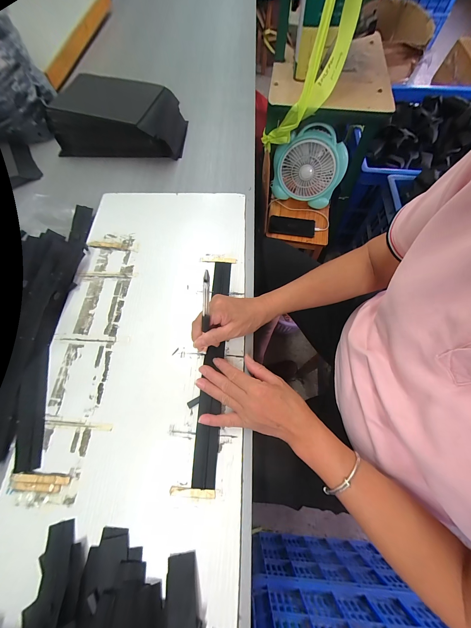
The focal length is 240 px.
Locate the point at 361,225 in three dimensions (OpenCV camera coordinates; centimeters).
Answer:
(59.3, -41.8, 112.3)

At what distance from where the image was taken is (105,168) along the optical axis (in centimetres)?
56.3

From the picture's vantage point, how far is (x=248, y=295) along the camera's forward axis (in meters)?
0.432

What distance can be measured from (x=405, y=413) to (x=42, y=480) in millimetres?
451

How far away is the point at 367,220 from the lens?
1.064m

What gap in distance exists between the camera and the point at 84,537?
0.959ft

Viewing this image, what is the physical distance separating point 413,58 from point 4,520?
2130mm

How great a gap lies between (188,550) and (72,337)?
13.52 inches

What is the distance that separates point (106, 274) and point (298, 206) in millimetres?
742

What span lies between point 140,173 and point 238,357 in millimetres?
488

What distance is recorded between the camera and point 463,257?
196 mm

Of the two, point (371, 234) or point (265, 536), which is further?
point (371, 234)

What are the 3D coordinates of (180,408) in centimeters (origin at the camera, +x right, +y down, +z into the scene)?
(-8.1, 14.0, 35.2)

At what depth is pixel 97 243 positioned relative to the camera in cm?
46.5

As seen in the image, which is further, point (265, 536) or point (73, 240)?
point (265, 536)

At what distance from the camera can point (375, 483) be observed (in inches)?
11.28

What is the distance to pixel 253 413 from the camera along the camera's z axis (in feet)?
1.038

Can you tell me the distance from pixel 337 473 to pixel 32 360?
0.457 m

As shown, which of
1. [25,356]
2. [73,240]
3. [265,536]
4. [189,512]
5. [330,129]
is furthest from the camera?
[265,536]

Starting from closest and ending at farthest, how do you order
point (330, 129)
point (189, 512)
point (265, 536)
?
point (189, 512), point (330, 129), point (265, 536)

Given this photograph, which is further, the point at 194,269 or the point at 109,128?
the point at 109,128

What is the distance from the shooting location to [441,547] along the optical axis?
241 millimetres

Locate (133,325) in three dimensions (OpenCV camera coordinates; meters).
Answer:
(-0.171, 0.020, 0.400)
